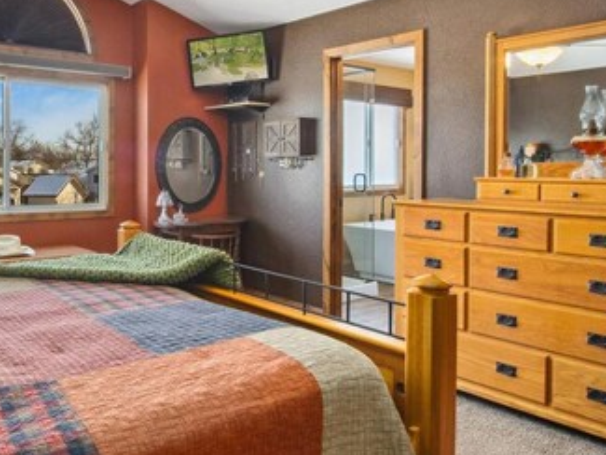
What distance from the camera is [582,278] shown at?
9.20ft

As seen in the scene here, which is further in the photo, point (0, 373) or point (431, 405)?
point (431, 405)

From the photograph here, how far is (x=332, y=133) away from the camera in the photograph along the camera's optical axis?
443 centimetres

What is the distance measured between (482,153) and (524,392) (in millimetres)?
1354

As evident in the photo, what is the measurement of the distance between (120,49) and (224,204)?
5.42 feet

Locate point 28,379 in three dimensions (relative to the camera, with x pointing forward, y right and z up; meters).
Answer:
(1.33, -0.67, -0.37)

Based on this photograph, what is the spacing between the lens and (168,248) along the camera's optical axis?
2.52m

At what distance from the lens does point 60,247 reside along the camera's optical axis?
4.21 meters

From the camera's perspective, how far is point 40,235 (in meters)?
4.18

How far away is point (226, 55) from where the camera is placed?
4724mm

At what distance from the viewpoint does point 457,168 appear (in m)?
3.73

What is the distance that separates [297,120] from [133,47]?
1518mm

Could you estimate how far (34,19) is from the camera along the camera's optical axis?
4.01m

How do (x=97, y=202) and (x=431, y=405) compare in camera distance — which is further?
(x=97, y=202)

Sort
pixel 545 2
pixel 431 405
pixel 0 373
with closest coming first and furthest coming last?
pixel 0 373
pixel 431 405
pixel 545 2

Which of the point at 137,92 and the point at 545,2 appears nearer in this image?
the point at 545,2

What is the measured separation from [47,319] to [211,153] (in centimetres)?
340

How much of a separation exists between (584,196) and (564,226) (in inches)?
8.4

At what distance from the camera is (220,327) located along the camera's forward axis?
1.79m

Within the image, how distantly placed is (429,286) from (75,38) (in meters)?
3.73

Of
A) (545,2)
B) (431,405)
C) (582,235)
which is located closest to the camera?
(431,405)

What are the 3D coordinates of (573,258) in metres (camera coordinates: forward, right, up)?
(2.83, 1.16, -0.13)

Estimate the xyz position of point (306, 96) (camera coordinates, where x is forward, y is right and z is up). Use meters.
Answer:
(4.57, 0.01, 1.04)
